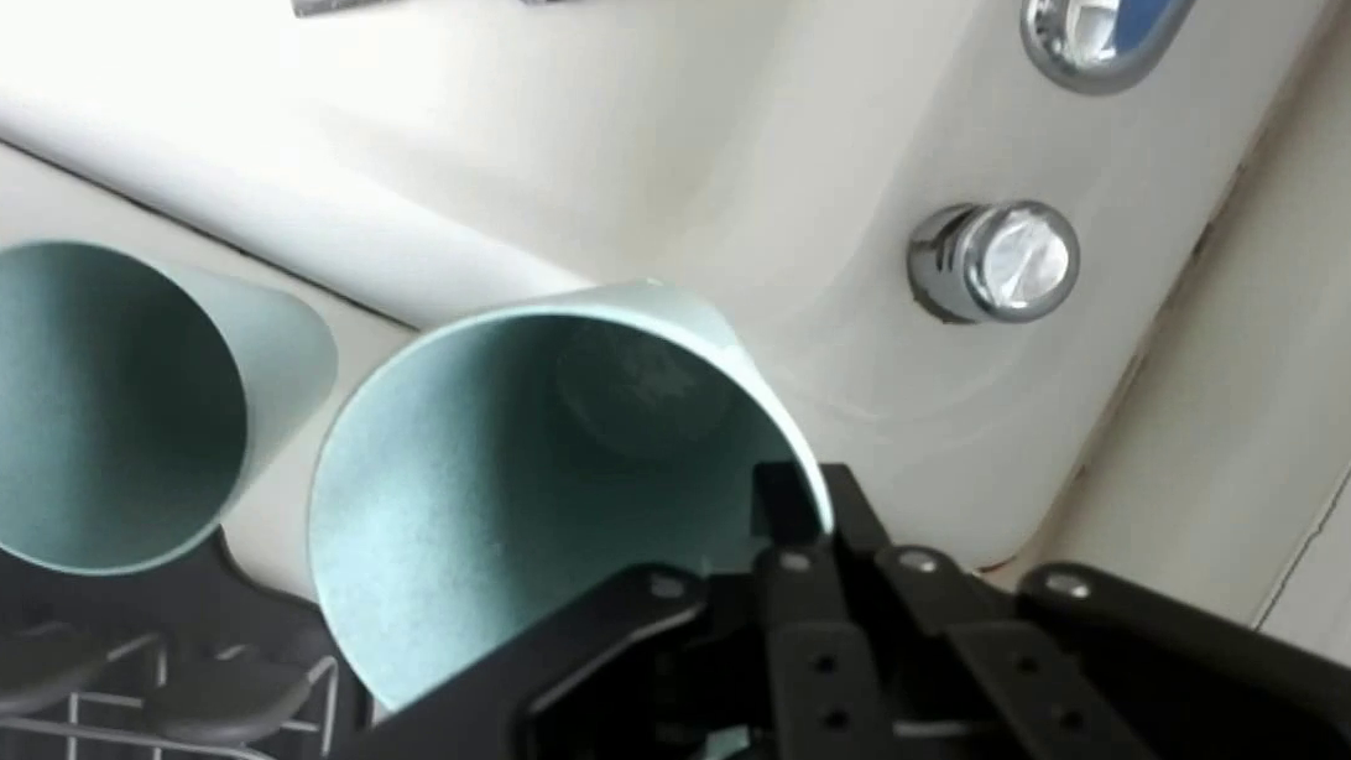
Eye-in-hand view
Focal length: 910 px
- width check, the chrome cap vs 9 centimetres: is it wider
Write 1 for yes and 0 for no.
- 0
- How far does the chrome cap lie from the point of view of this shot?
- 29.8 centimetres
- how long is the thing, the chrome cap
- 6.3 centimetres
